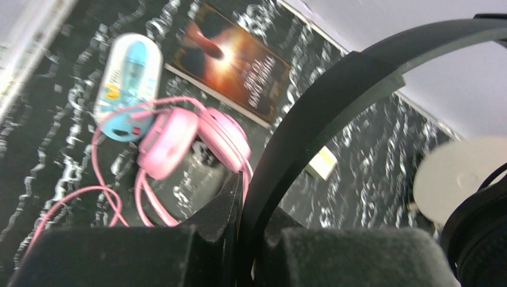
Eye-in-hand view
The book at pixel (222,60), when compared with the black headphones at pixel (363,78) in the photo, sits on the left.
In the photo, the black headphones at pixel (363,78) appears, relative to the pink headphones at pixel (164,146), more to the right.
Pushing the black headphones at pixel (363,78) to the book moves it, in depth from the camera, farther
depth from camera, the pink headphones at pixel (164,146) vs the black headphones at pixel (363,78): farther
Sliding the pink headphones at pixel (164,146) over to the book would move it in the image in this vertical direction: up.
